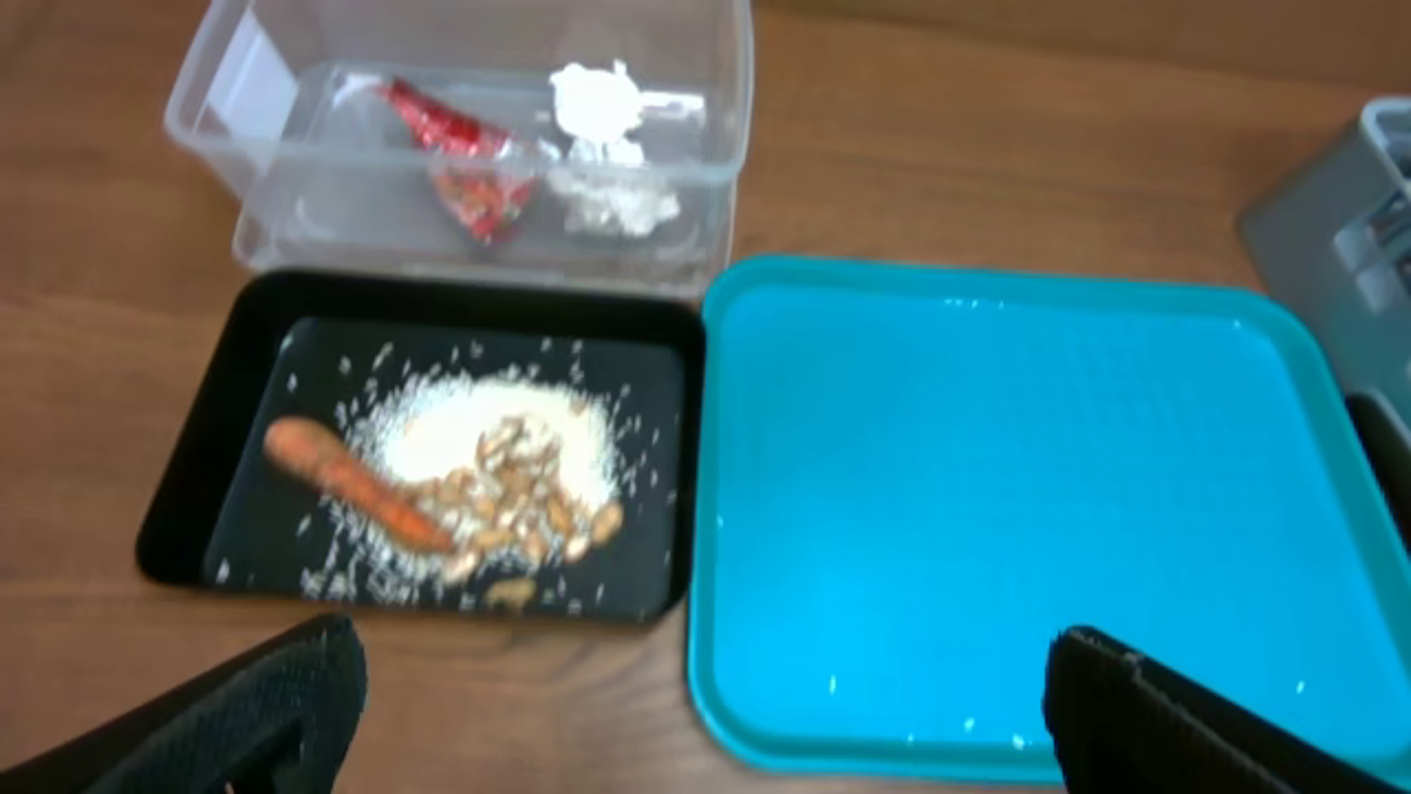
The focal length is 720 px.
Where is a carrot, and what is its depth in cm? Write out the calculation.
Pixel: (305, 451)
Opposite edges: (270, 426), (453, 548)
Size in pixels = √((453 − 270)² + (548 − 426)²) = 220 px
Actual size ≈ 12.0 cm
Distance from the camera = focal length × actual size ÷ size in pixels = 720 × 12.0 ÷ 220 = 39.3 cm
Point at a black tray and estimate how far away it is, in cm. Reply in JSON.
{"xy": [212, 530], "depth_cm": 38.0}
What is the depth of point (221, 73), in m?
0.41
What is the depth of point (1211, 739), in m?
0.07
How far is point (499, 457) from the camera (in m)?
0.40
